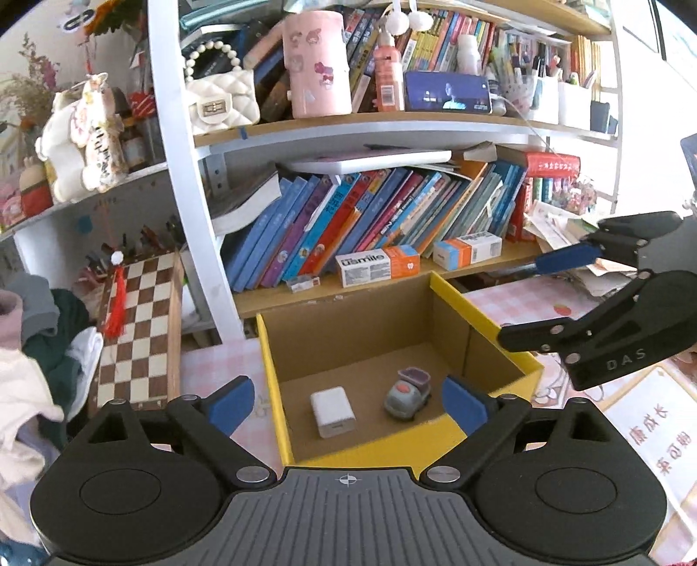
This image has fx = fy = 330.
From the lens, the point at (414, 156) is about 43.5 cm away.
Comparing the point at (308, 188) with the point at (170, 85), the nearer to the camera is the point at (170, 85).
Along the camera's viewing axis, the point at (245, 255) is 55.8 cm out.
